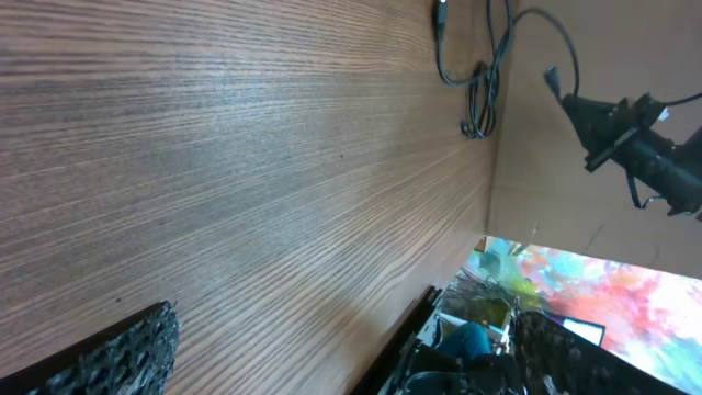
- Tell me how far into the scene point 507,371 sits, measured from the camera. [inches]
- 16.2 in
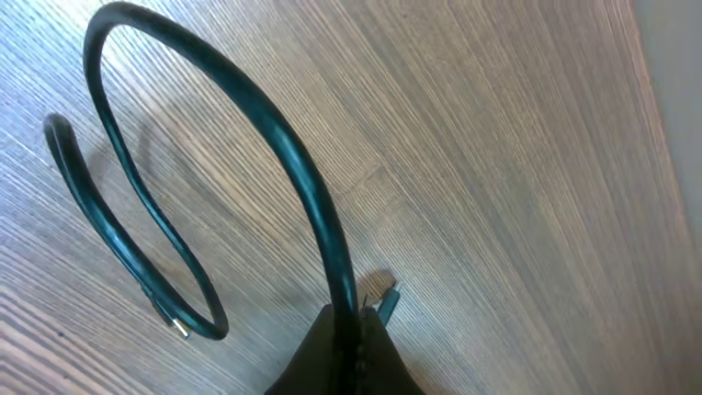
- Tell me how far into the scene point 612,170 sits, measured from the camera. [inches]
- 14.2 in
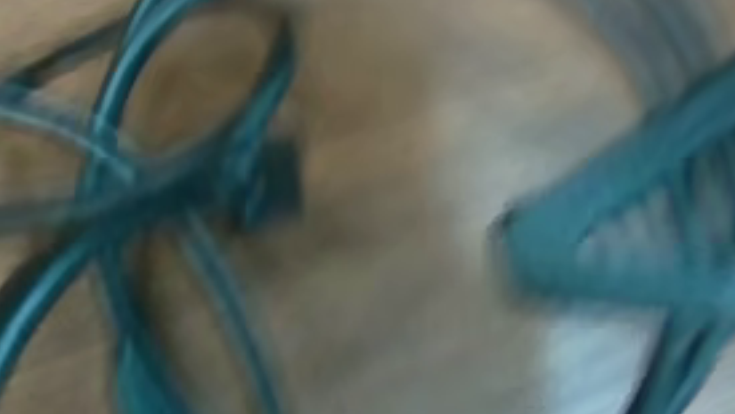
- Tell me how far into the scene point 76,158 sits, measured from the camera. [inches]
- 8.3 in
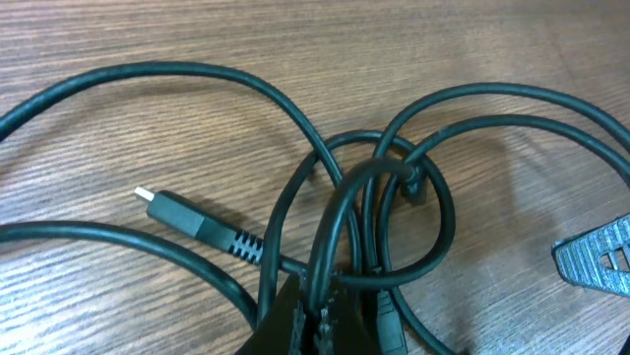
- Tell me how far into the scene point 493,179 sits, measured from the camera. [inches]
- 7.4 in
